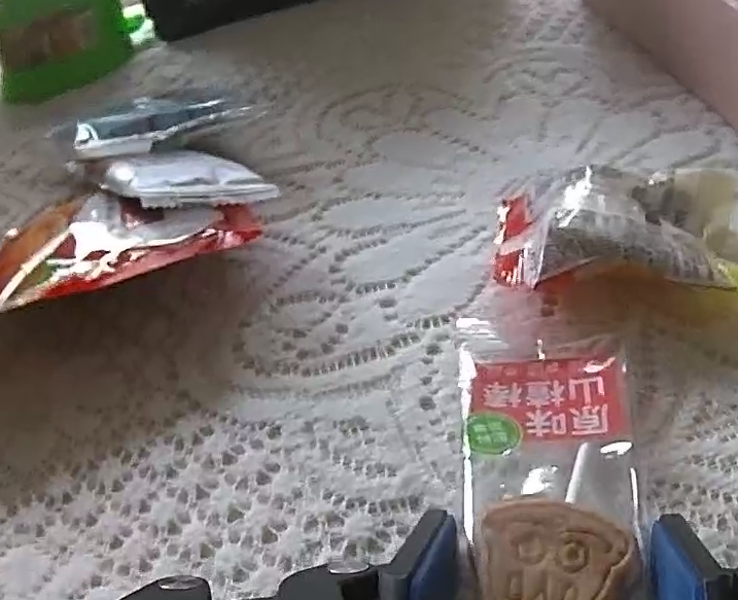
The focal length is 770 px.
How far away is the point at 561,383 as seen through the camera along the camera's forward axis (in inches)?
6.36

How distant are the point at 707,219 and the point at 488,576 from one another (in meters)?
0.15

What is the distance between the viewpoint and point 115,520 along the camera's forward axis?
0.599 feet

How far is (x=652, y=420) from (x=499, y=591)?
0.07 metres

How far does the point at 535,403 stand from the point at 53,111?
324mm

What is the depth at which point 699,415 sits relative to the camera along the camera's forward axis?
18.0cm

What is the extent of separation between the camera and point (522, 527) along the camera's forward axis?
0.14 metres

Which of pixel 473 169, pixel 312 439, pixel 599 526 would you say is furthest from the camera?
pixel 473 169

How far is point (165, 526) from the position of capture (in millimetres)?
179

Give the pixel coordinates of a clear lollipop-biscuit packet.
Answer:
(549, 495)

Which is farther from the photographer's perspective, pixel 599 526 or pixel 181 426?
pixel 181 426

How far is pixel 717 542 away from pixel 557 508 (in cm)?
4.6

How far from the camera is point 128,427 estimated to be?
0.21 meters

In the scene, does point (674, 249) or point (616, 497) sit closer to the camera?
point (616, 497)

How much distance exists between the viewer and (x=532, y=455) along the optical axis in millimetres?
151

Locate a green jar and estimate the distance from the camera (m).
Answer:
(53, 10), 0.382 m

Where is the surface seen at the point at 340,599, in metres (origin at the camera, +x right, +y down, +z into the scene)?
(-0.005, 0.037, 0.092)

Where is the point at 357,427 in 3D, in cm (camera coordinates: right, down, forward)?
(-0.3, 3.2, 19.5)

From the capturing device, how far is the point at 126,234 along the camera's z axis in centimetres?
23.7
